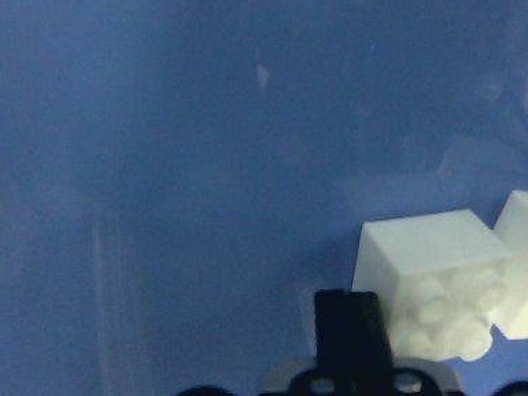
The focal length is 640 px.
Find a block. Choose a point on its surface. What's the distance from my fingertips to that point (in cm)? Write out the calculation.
Where the fingertips would meet: pixel (345, 331), depth: about 16.0 cm
Block: pixel (434, 269), depth: about 14.3 cm
Forward = object depth - fingertip depth = 14.3 - 16.0 = -1.7 cm
Right of the fingertips: about 1.9 cm
Down from the fingertips: about -2.0 cm
Straight-line distance = sqrt(forward^2 + right^2 + down^2) = sqrt((-1.7)^2 + 1.9^2 + (-2.0)^2) = 3.2 cm
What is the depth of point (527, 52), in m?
0.15
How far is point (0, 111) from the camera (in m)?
0.12
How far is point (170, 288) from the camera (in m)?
0.15
